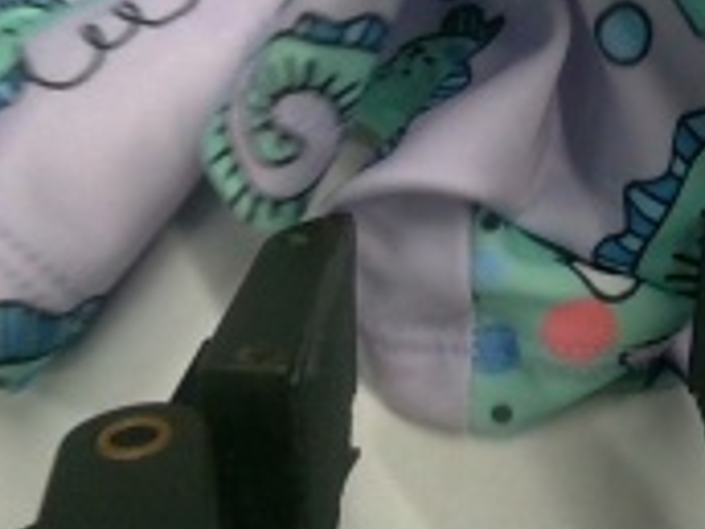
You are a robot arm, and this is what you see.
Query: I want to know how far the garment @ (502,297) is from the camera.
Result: 4.5 in
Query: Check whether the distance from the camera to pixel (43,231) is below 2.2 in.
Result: No
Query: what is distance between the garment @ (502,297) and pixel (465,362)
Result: 0.4 in
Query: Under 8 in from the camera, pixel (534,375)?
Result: Yes
